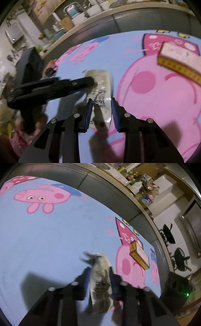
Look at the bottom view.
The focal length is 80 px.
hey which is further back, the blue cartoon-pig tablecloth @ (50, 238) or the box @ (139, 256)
box
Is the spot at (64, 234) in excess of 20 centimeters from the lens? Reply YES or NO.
NO
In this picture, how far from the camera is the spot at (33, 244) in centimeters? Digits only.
8.9
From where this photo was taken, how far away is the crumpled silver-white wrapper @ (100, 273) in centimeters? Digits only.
13.0
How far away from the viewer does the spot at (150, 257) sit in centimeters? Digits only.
38.9
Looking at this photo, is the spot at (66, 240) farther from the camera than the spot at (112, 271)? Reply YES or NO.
YES
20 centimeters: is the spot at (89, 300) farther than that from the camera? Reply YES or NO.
NO
